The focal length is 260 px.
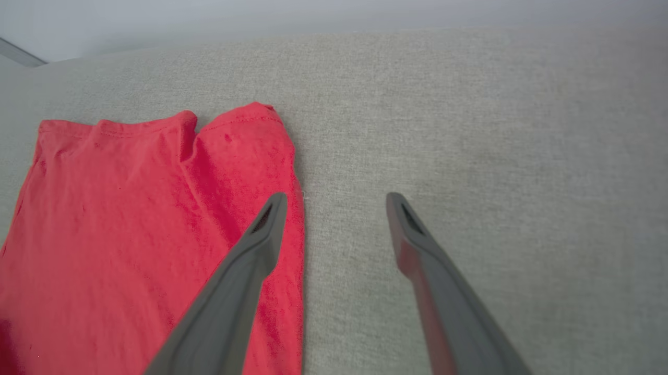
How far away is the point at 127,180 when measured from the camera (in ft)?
0.747

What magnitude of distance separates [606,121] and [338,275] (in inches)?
8.32

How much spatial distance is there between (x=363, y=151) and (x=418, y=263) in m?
0.126

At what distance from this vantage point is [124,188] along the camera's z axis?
0.225 meters

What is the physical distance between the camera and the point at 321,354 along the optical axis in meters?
0.156

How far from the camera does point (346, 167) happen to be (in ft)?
0.632

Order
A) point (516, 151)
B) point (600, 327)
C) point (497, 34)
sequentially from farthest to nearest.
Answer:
point (497, 34) > point (516, 151) > point (600, 327)

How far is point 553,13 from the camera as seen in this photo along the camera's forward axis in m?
0.303

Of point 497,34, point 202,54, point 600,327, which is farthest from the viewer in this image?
point 202,54

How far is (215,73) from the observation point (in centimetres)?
26.4

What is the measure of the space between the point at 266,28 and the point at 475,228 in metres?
0.429

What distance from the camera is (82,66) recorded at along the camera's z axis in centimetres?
34.6

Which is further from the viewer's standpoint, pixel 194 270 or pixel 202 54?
pixel 202 54

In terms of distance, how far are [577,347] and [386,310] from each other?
0.342 feet

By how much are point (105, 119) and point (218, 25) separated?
0.263m

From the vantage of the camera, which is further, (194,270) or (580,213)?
(194,270)

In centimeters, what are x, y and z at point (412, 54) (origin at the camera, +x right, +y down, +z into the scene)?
(6.8, -11.3, 22.2)

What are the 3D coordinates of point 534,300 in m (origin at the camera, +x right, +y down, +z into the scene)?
(0.115, 0.067, 0.143)

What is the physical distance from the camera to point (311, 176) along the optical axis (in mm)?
196

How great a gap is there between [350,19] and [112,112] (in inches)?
13.06

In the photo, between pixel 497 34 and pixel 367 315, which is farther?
pixel 497 34

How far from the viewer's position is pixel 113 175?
23.5 cm

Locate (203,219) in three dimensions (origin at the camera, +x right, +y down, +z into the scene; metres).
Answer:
(-0.101, 0.027, 0.197)
